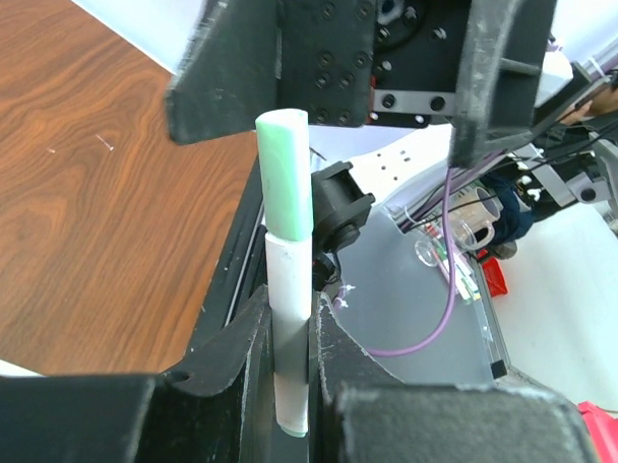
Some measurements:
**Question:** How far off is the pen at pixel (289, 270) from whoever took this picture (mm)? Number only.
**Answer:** 106

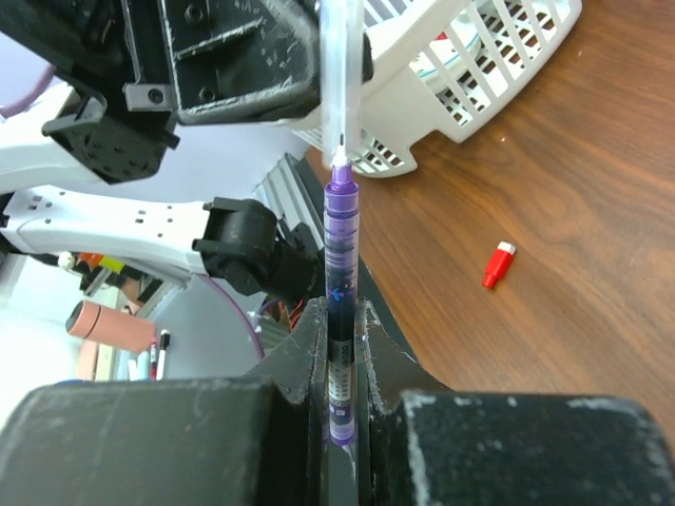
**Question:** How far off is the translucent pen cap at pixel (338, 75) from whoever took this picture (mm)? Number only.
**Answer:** 107

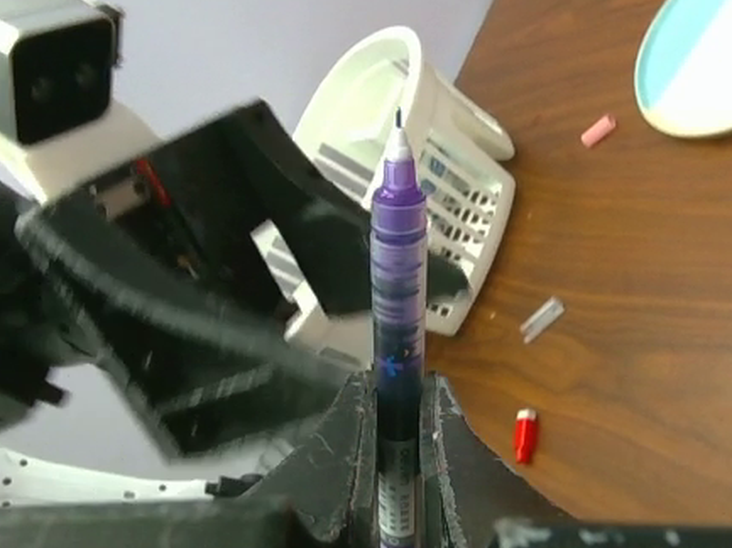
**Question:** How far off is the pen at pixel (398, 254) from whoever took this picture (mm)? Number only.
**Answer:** 113

